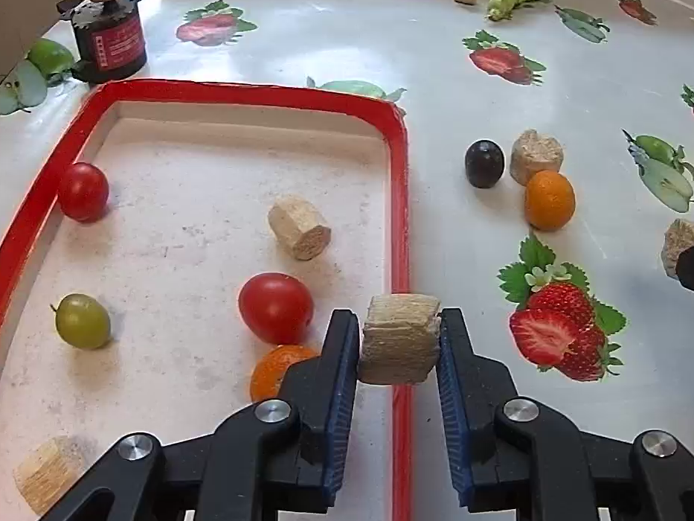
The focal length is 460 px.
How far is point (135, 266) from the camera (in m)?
0.211
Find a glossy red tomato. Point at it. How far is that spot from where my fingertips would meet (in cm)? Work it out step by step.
Where the fingertips would meet: pixel (393, 324), depth ≈ 13.1 cm
Glossy red tomato: pixel (274, 302), depth ≈ 18.7 cm
Ahead = object depth − fingertip depth = 18.7 − 13.1 = 5.6 cm
Right of the fingertips ≈ -5.0 cm
Down from the fingertips ≈ 0.7 cm
Total distance = √(ahead² + right² + down²) = √(5.6² + (-5.0)² + 0.7²) = 7.5 cm
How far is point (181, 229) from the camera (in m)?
0.231
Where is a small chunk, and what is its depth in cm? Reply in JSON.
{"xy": [399, 353], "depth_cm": 11.3}
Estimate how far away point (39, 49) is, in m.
0.285
